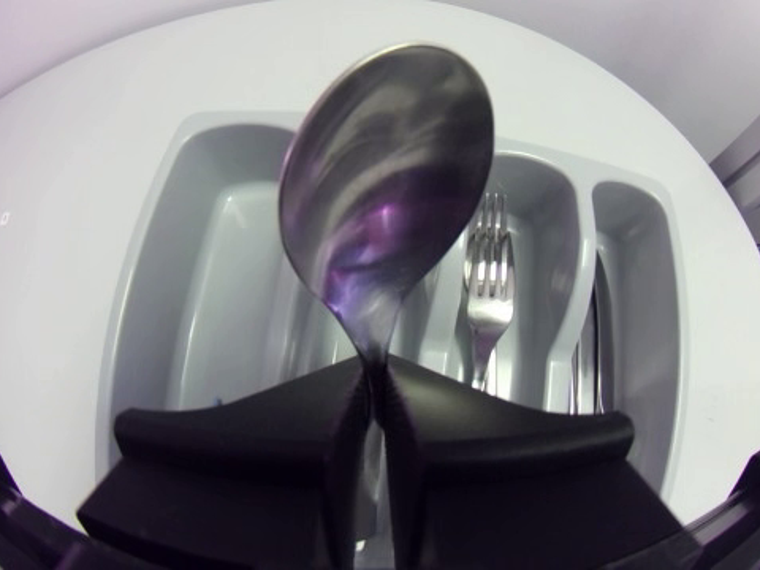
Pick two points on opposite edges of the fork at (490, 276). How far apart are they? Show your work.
True size: about 8.5 cm
Edges: (490, 193), (490, 360)
Size in the image = 360 - 193 = 167 px
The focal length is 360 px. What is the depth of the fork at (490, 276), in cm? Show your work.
Depth = focal length * true size / size in the image = 360 * 8.5 / 167 = 18.3 cm
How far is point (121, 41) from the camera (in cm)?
30.1
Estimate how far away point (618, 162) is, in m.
0.233
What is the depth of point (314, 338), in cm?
18.2
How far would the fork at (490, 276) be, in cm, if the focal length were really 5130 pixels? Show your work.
Depth = focal length * true size / size in the image = 5130 * 8.5 / 167 = 261.1 cm
